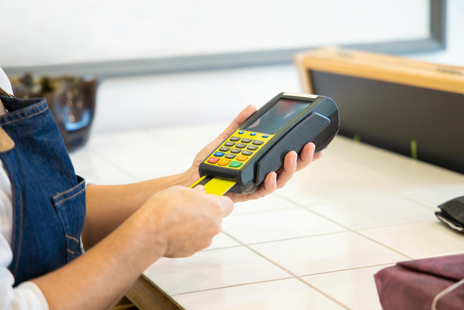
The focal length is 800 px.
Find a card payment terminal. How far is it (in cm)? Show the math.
Pixel: (268, 141)
Opposite edges: (191, 186), (332, 101)
Apparent size = √((332 − 191)² + (186 − 101)²) = 165 px
True size ≈ 18.7 cm
Depth = focal length × true size / apparent size = 800 × 18.7 / 165 = 90.7 cm
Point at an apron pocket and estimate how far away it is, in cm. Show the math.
Pixel: (71, 216)
Opposite edges: (69, 261), (77, 175)
Apparent size = √((77 − 69)² + (261 − 175)²) = 86 px
True size ≈ 8.8 cm
Depth = focal length × true size / apparent size = 800 × 8.8 / 86 = 81.9 cm
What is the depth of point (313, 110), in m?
0.92
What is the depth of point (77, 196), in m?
0.84
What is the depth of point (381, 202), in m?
1.12
